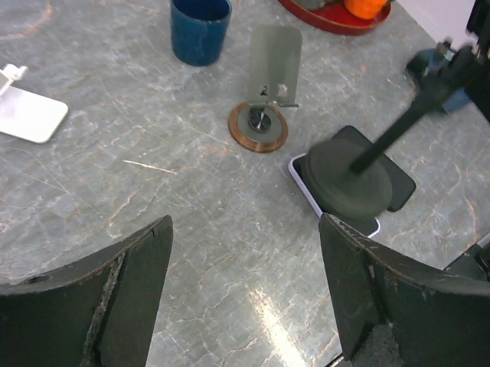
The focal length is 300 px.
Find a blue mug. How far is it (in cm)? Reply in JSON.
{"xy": [197, 41], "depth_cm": 44.4}
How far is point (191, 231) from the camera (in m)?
0.37
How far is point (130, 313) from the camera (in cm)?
9.6
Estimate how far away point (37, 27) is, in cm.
44.7
